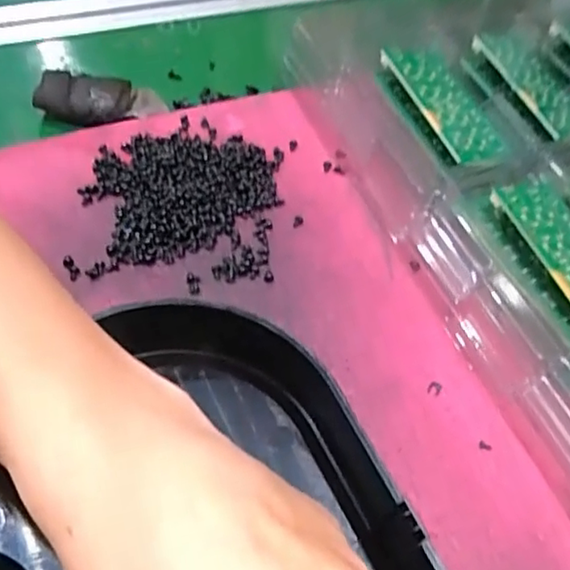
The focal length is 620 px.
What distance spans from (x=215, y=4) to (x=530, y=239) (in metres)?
0.298

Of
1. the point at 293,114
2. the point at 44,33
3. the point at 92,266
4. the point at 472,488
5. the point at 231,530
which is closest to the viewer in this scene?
the point at 231,530

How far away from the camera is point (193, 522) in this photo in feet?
0.511

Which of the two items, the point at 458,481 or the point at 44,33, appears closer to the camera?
the point at 458,481

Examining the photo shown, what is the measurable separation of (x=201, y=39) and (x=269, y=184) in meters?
0.136

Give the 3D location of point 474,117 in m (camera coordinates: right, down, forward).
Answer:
(0.110, -0.097, 0.359)

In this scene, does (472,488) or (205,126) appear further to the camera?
(205,126)

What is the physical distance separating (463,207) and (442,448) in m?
0.123

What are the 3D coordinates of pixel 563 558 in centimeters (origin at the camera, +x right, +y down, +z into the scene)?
(11.7, 11.5, 25.5)

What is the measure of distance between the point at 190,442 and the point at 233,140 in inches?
9.05

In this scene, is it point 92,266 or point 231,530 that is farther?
point 92,266

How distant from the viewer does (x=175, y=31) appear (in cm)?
41.9

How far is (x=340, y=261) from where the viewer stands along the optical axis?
33.0cm

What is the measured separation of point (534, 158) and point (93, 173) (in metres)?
0.246

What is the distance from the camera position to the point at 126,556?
151mm

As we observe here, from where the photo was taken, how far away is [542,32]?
0.416 m

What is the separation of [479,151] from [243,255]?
0.143 meters

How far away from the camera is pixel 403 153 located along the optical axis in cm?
34.8

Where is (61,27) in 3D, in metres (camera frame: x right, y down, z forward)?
(-0.149, -0.172, 0.422)

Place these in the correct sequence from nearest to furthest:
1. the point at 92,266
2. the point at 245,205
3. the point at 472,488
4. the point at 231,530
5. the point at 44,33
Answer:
the point at 231,530 → the point at 472,488 → the point at 92,266 → the point at 245,205 → the point at 44,33

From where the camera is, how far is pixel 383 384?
0.953 feet

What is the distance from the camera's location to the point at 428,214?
314 millimetres

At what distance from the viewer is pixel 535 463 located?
27.9 cm
